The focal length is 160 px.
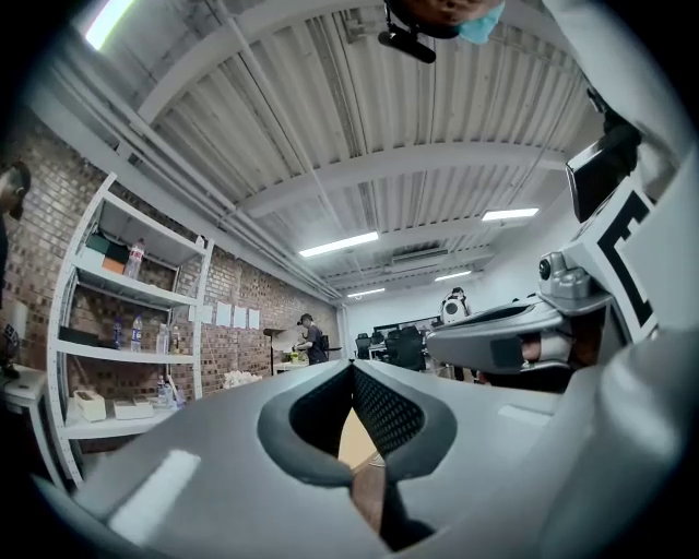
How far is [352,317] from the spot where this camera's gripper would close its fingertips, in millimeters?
4788

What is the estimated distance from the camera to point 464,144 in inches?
51.30

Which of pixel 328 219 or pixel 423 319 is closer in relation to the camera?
pixel 328 219

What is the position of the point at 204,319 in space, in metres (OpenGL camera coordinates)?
(-1.591, -0.447, -1.469)

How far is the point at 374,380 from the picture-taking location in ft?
0.26

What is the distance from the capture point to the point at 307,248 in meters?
2.29

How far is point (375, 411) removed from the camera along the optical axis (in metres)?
0.07

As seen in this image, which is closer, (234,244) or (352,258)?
(234,244)

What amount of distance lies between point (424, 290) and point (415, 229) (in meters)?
2.24

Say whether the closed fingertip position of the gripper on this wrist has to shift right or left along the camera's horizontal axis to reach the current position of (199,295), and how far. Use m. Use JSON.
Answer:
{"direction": "left", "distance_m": 1.118}

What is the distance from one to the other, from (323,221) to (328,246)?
24.96 inches

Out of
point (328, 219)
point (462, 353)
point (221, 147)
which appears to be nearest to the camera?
point (462, 353)

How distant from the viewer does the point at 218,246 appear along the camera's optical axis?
6.009ft

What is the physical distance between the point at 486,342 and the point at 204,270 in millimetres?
1571

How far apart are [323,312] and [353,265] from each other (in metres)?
1.87

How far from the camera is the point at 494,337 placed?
0.07 metres

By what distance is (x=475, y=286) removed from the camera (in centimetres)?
413.0

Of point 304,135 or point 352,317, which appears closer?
point 304,135

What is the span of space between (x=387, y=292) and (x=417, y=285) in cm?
90.2

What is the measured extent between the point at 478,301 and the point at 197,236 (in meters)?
6.20

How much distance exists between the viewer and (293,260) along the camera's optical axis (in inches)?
112.10

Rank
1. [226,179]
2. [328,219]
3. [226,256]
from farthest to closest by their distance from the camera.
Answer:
1. [328,219]
2. [226,256]
3. [226,179]

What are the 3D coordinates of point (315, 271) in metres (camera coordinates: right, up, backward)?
(-0.827, 0.207, -4.143)

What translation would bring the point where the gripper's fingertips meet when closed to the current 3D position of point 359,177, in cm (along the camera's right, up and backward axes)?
(12.2, 112.5, -145.0)

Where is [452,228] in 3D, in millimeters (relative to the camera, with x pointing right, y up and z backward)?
(2033, 982, -2791)

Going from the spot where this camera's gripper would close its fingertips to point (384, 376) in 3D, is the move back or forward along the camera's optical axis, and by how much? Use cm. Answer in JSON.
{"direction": "back", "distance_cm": 3.3}

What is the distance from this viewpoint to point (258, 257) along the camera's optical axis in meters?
2.61
